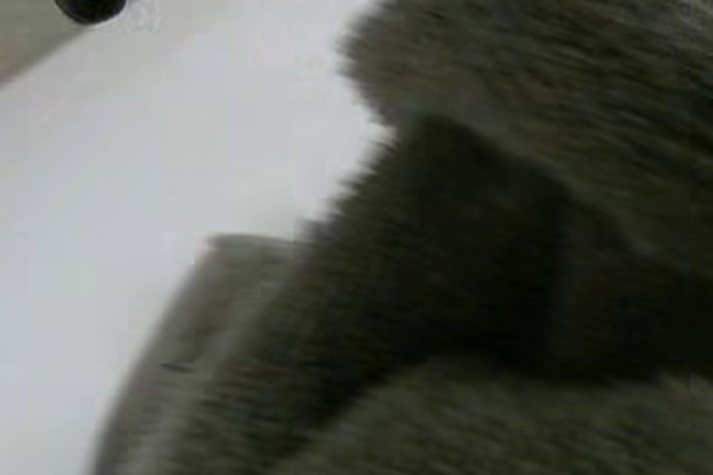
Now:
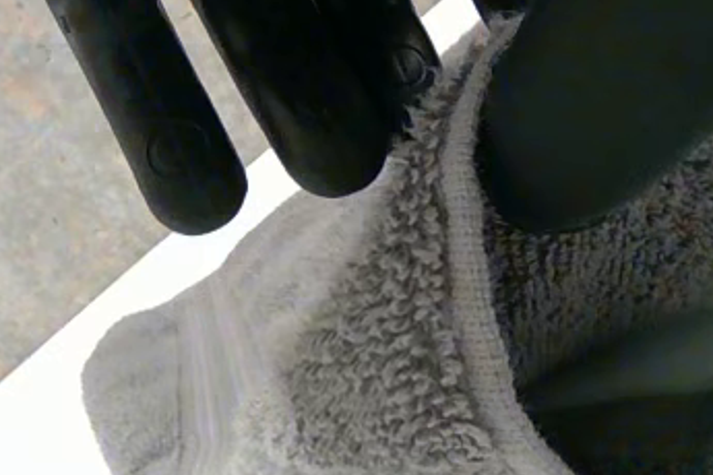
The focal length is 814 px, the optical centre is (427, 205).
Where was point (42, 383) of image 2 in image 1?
out of view
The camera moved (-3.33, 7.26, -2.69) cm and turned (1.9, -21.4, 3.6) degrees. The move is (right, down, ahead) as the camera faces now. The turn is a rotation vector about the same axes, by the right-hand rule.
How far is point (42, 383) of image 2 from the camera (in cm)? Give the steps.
Same point in image 1: out of view, so can't triangulate
Depth ≈ 57.9 cm
